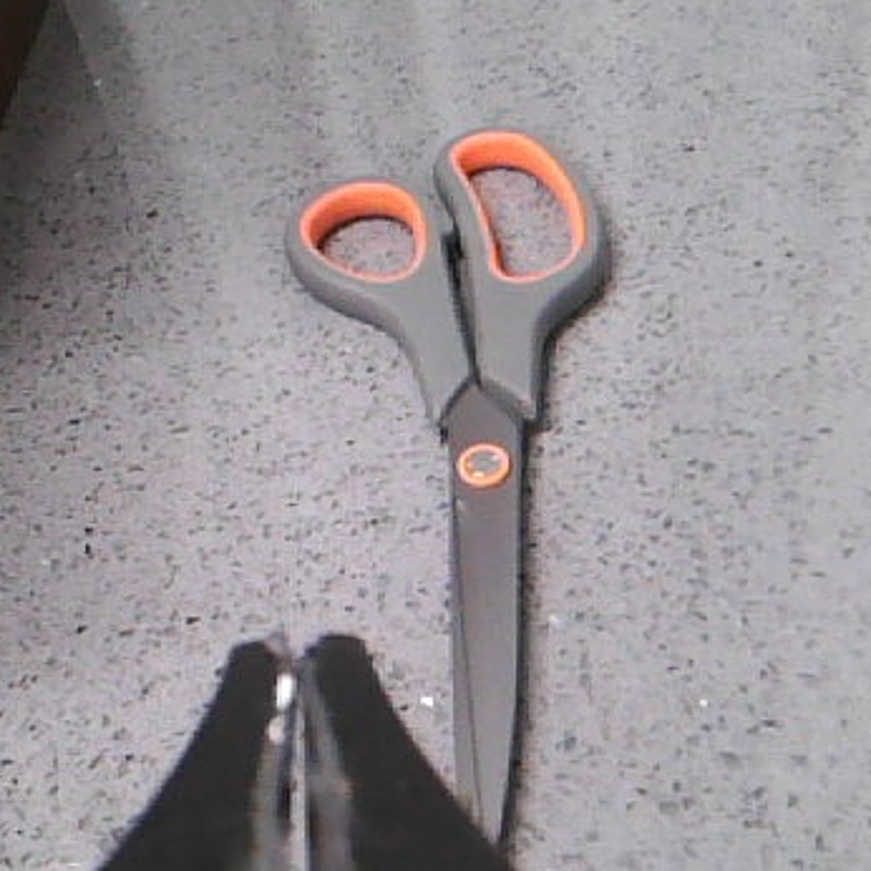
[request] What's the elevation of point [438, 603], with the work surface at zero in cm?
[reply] 0.0 cm
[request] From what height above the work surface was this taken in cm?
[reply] 20.1 cm
